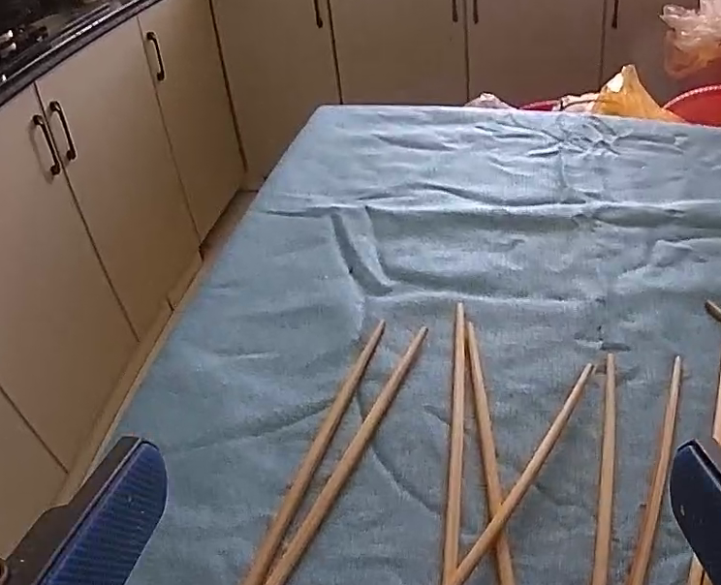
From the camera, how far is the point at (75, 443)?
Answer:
roughly 1151 mm
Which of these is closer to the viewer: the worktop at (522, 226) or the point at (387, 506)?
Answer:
the point at (387, 506)
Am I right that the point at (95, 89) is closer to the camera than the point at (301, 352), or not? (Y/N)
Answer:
N
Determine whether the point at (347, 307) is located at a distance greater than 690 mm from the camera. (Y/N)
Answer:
N
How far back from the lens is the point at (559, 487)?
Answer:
roughly 304 mm
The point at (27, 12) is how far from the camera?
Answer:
roughly 1124 mm
